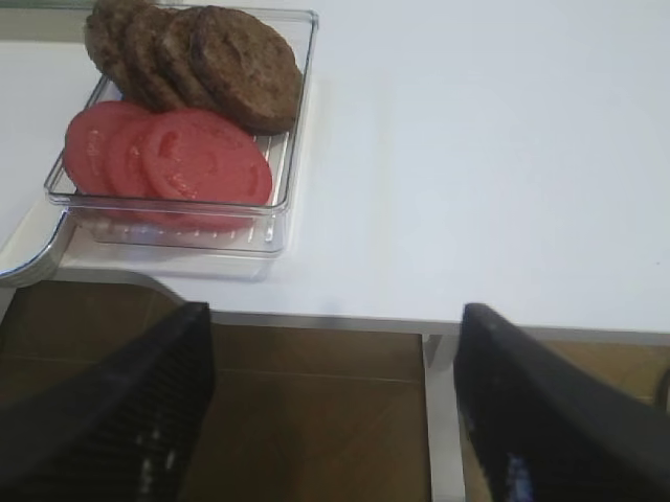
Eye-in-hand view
Does the camera see the spot at pixel x=348, y=40 from a shorter distance than the spot at pixel x=267, y=415? Answer: yes
What's the length of the vector from the spot at pixel x=185, y=124 to the spot at pixel x=594, y=151 in mm? Number only. Answer: 281
Estimate how far from the lens the spot at pixel x=185, y=124 is. Report lengths in mm. Number only. Answer: 320
Please give distance of the spot at pixel x=516, y=18 from the spot at pixel x=267, y=415. Report lengths in mm. Number only. Answer: 867
What's the distance between the spot at pixel x=334, y=28 and the spot at pixel x=348, y=40 in mm? Number only. Answer: 21
delta depth the spot at pixel x=334, y=28 vs the spot at pixel x=337, y=307 in mm? Number only. Answer: 160
